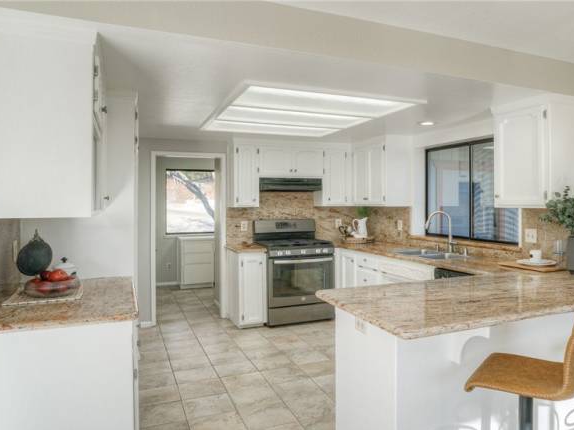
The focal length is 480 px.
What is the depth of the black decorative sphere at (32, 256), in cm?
257.4
